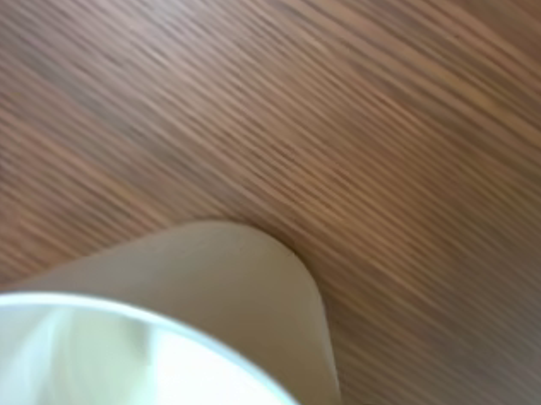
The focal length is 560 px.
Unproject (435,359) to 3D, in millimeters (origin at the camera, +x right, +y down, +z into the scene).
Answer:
(49, 47, 158)

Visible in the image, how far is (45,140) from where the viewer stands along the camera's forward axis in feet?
0.509

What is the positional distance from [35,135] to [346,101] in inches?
3.20

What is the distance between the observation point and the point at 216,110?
0.149 meters

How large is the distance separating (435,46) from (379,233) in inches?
2.02

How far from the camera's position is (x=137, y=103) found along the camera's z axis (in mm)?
151

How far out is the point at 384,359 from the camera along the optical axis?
159mm

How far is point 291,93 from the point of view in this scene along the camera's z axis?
0.147 meters

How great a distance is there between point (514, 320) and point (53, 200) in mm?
133

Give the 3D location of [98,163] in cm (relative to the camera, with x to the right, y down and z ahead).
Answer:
(-4.4, -1.0, 15.5)

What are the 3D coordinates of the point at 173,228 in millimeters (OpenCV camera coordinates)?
(-25, 7, 151)

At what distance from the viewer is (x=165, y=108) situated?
0.150 m

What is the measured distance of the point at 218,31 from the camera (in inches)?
5.72

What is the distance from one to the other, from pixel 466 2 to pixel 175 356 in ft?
0.407

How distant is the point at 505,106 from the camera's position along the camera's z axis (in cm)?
14.2

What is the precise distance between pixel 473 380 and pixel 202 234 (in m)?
0.091

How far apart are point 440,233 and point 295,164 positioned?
0.044 metres

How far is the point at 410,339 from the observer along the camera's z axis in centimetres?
15.7
